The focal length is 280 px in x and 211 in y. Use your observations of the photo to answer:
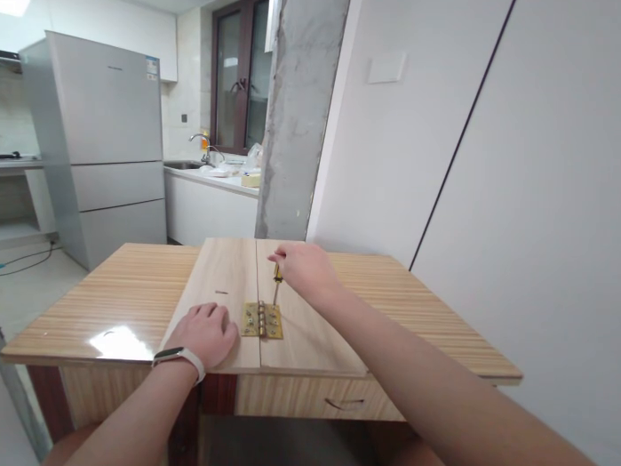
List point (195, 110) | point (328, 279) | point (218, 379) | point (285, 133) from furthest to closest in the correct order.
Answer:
point (195, 110) → point (285, 133) → point (218, 379) → point (328, 279)

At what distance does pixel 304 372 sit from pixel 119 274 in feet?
1.76

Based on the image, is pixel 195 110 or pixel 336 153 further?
pixel 195 110

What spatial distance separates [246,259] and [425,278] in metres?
0.60

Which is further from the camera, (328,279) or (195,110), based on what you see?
(195,110)

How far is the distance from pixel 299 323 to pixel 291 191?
2.109ft

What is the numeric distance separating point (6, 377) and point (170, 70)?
2.74 metres

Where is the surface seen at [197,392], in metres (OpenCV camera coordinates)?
(-0.209, 0.385, 0.531)

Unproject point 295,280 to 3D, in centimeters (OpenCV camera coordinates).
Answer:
(-2.3, 8.7, 41.1)

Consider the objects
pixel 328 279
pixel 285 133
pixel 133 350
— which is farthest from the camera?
pixel 285 133

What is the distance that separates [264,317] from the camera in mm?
570

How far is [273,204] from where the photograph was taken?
1131 mm

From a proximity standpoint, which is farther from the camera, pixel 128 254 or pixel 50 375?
pixel 128 254

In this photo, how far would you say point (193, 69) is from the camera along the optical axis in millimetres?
1905

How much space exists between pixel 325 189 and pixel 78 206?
4.623 ft

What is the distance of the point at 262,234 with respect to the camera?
1.25m

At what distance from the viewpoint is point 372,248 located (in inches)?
41.62

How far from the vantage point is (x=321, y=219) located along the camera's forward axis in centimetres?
112.0

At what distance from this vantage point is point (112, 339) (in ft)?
1.56

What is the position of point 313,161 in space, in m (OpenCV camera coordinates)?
(0.012, -0.328, 0.957)

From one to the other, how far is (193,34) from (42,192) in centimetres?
194.8

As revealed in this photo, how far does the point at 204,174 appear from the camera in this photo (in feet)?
5.08

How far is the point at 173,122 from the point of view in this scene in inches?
88.47
